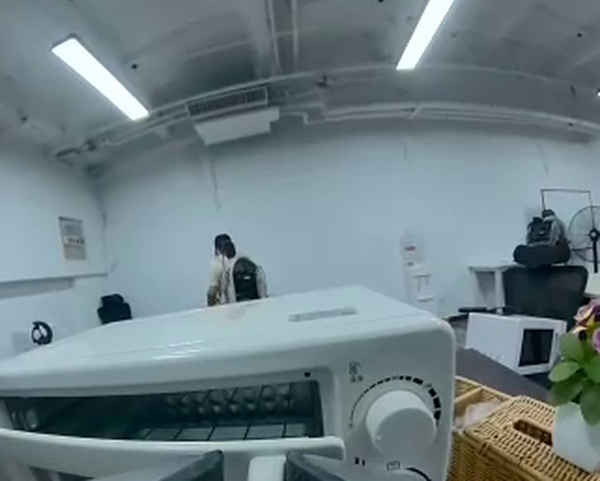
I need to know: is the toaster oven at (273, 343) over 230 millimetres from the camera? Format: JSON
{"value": false}

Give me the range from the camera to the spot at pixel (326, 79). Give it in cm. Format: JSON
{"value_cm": 293.3}

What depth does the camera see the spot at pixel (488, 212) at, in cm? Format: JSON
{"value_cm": 364.6}

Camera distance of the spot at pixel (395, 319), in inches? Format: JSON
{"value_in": 6.2}

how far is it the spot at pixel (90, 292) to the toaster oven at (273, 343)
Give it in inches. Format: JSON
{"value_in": 159.2}

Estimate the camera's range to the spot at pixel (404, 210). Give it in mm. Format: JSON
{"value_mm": 3666}

